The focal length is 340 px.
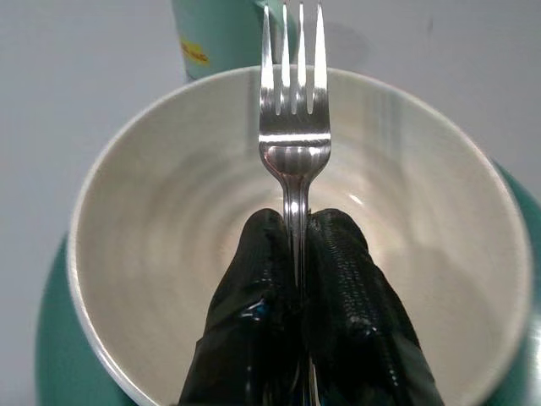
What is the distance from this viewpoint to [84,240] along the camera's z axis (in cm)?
11.9

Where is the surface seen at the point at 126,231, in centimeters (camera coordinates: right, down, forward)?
(-5.8, 1.3, 14.0)

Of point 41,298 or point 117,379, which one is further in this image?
point 41,298

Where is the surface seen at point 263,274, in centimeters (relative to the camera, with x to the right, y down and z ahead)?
(-0.1, 1.5, 6.7)

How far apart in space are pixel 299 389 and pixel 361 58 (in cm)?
27.3

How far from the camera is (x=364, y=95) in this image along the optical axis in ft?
0.520

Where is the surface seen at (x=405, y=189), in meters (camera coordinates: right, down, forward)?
(0.064, -0.005, 0.160)

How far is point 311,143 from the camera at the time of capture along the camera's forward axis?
120 mm

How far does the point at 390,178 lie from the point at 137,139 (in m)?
0.117

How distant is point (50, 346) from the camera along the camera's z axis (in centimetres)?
14.2

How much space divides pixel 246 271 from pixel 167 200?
100 millimetres

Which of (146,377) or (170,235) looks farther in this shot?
(170,235)

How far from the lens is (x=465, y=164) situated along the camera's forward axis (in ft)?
0.457

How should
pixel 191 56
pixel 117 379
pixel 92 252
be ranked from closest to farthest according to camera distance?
pixel 117 379 < pixel 92 252 < pixel 191 56

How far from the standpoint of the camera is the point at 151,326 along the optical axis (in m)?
0.122

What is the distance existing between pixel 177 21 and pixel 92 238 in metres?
0.164

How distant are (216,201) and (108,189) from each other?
2.08 inches

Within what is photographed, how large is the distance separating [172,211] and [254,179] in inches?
1.75

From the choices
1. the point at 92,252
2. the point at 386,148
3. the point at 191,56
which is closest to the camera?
the point at 92,252

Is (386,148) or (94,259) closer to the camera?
(94,259)

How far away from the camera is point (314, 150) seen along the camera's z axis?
119 millimetres

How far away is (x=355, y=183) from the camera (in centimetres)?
17.4

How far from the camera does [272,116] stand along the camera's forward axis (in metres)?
0.124
